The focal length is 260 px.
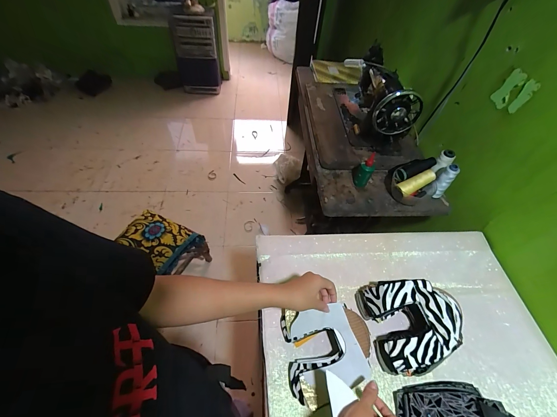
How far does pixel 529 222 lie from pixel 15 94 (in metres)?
2.930

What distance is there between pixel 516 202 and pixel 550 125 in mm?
177

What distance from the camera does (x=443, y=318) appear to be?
0.483 meters

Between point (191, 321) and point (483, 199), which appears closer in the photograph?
point (191, 321)

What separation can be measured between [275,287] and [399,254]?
371mm

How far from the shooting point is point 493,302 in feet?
1.960

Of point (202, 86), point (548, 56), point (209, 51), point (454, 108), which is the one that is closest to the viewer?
point (548, 56)

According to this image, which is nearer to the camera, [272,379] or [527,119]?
[272,379]

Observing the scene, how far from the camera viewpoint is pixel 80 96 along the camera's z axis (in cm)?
196.3

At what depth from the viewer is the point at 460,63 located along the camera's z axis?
0.761 m

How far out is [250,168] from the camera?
74.05 inches

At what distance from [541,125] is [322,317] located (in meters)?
0.639

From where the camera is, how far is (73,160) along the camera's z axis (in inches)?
67.18

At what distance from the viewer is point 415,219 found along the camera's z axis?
0.984 meters

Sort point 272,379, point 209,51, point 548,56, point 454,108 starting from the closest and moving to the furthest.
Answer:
point 272,379 < point 548,56 < point 454,108 < point 209,51

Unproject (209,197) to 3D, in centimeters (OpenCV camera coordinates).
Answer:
(-44.8, -7.4, 168.2)

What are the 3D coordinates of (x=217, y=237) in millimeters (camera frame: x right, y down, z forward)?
(-364, 172, 1545)

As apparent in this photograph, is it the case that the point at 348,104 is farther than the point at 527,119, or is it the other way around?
the point at 348,104

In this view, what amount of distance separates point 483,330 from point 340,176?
1.701ft

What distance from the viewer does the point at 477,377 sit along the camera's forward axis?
0.510m

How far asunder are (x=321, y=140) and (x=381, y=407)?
733 mm

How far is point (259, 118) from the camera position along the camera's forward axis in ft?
8.216

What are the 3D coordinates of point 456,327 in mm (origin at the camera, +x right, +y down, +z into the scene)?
(328, 219, 477)
